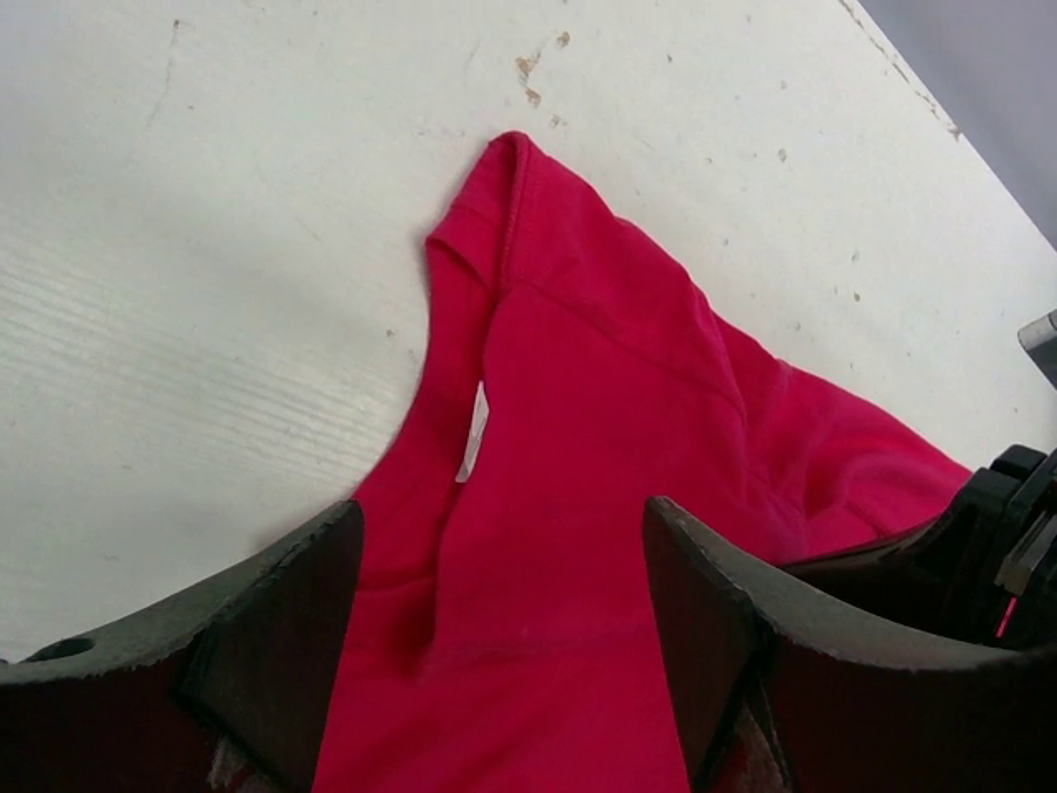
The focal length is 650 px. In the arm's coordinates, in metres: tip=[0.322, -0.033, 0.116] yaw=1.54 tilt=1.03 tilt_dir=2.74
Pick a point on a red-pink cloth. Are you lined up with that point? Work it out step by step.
Red-pink cloth: pixel (501, 669)
Spot straight below the gripper: (364, 488)
Offset right in the picture ≈ 0.057 m
Offset up in the picture ≈ -0.074 m
Picture right, in the arm's axes = (cos(yaw), sin(yaw)) = (cos(1.54), sin(1.54)) = (0.031, 1.000)
Picture up, in the arm's axes = (-sin(yaw), cos(yaw)) = (-1.000, 0.031)
Move = offset right × picture right + offset up × picture up = 0.057 × (0.031, 1.000) + (-0.074) × (-1.000, 0.031) = (0.076, 0.055) m
Goal = tip + move = (0.322, -0.033) + (0.076, 0.055) = (0.398, 0.022) m
Distance to move = √(0.076² + 0.055²) = 0.094 m
Lined up (within 0.02 m)? 0.094 ≥ 0.02, so no
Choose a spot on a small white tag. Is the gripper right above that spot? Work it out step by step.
Small white tag: pixel (479, 420)
Spot straight below the gripper: (364, 488)
Offset right in the picture ≈ 0.046 m
Offset up in the picture ≈ 0.026 m
Picture right, in the arm's axes = (cos(yaw), sin(yaw)) = (cos(1.54), sin(1.54)) = (0.031, 1.000)
Picture up, in the arm's axes = (-sin(yaw), cos(yaw)) = (-1.000, 0.031)
Move = offset right × picture right + offset up × picture up = 0.046 × (0.031, 1.000) + 0.026 × (-1.000, 0.031) = (-0.025, 0.047) m
Goal = tip + move = (0.322, -0.033) + (-0.025, 0.047) = (0.297, 0.014) m
Distance to move = √((-0.025)² + 0.047²) = 0.053 m
Lined up (within 0.02 m)? 0.053 ≥ 0.02, so no
